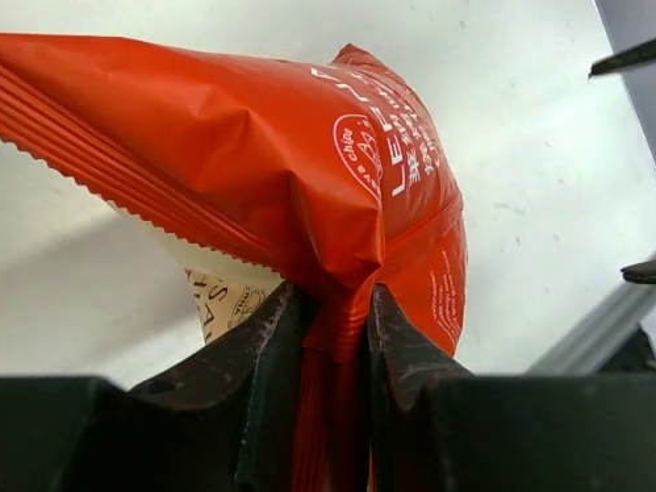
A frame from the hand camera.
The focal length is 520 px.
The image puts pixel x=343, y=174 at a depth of 0.12 m.
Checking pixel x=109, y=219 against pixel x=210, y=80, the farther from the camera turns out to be pixel x=109, y=219.
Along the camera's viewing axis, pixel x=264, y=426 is 0.07 m out.
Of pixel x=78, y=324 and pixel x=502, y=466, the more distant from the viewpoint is pixel x=78, y=324.
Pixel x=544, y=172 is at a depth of 0.47 m.
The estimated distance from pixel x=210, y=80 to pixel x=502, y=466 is 0.10 m.
